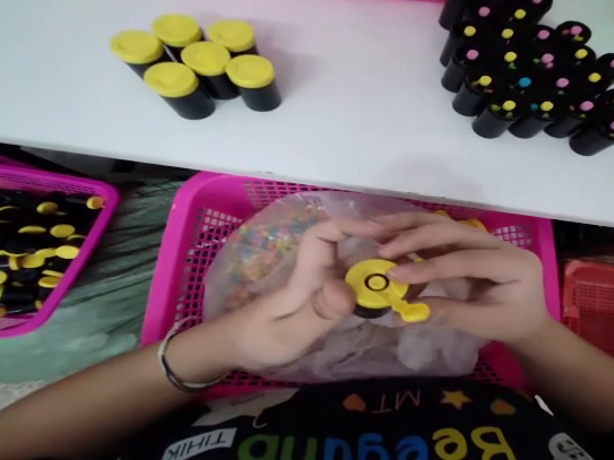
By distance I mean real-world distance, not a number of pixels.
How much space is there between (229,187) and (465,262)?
25.6cm

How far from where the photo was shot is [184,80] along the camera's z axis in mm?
268

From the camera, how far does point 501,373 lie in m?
0.315

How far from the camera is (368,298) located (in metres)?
0.173

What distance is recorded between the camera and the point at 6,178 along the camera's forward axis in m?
0.815

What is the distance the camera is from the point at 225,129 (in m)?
0.305

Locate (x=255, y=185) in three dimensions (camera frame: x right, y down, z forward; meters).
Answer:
(-0.046, -0.057, 0.368)

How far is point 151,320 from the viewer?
1.086 ft

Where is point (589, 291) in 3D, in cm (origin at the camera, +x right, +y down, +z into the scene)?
(82.5, 24.3, 90.3)

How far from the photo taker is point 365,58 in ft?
1.015

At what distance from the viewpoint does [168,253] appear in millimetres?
345

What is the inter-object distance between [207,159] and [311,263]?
0.538 feet

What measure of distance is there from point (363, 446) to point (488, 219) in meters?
0.296

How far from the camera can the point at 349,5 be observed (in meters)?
0.322

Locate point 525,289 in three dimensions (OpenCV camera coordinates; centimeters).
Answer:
(12.1, 4.4, 18.0)

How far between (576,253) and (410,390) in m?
0.849
